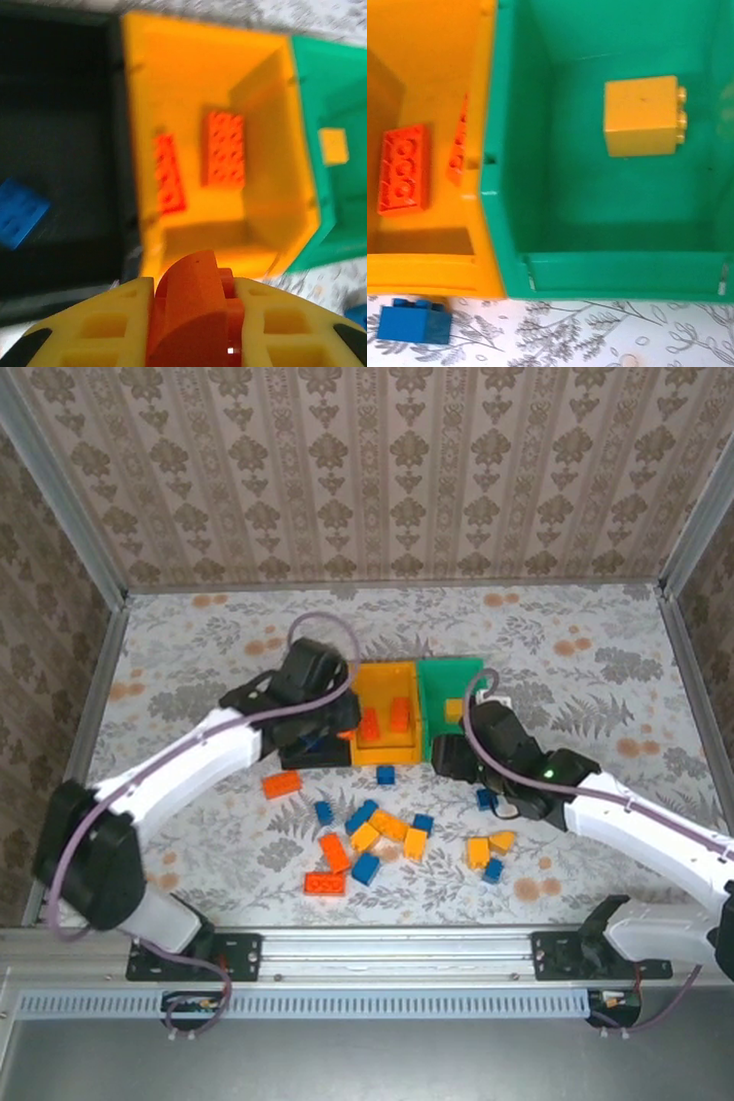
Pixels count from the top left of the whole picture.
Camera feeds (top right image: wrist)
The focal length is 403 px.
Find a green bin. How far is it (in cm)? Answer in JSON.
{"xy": [633, 270], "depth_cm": 18.8}
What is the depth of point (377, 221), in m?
0.280
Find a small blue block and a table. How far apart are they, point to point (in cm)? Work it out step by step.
Small blue block: at (414, 322), depth ≈ 22.6 cm
Table: at (613, 342), depth ≈ 22.2 cm
Offset across the image ≈ 11.1 cm
Depth offset = 22.6 - 22.2 = 0.4 cm
Distance = √(offset across the image² + depth offset²) = √(11.1² + 0.4²) = 11.1 cm
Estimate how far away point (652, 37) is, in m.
0.249
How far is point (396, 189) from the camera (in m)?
0.274
